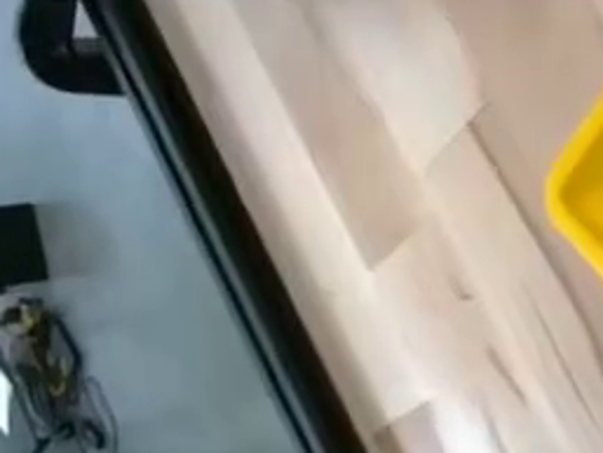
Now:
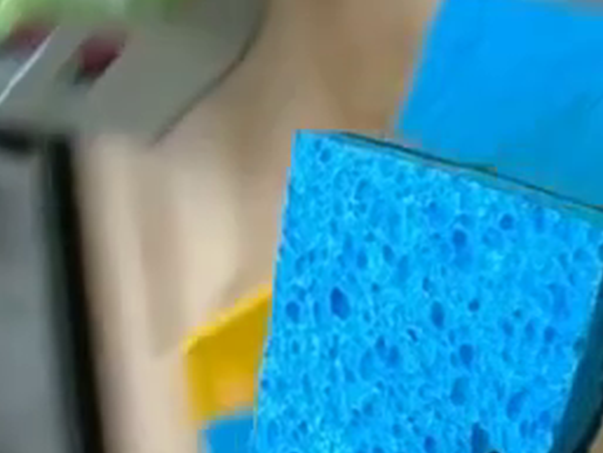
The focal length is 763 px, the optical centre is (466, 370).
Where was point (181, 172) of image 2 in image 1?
out of view
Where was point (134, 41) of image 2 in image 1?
out of view
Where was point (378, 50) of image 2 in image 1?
out of view
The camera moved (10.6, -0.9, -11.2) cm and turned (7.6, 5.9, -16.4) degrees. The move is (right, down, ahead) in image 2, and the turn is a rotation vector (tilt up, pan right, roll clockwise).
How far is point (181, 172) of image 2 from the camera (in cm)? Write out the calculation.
Same point in image 1: out of view, so can't triangulate
Depth by eye ≈ 39.5 cm
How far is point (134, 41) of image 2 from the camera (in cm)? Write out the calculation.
Same point in image 1: out of view, so can't triangulate
Depth by eye ≈ 32.4 cm
